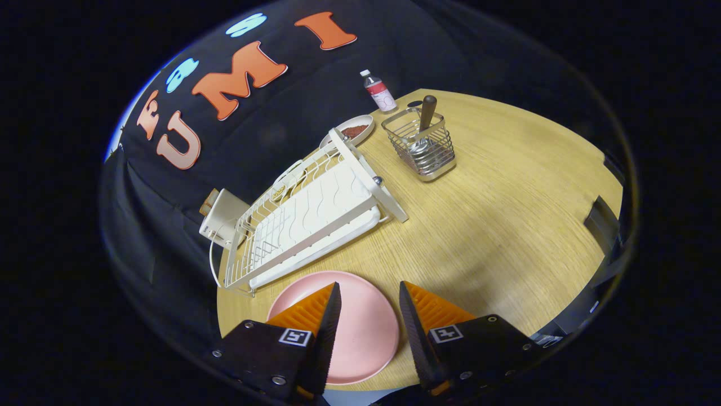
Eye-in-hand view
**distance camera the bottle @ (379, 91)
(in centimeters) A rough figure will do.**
~44 cm

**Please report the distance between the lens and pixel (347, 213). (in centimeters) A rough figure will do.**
~21 cm

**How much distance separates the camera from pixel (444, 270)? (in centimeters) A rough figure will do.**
~17 cm

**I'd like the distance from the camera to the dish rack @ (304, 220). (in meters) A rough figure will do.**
~0.37 m

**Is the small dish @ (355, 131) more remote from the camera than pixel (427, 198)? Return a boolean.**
True

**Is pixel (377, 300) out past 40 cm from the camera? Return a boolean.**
False

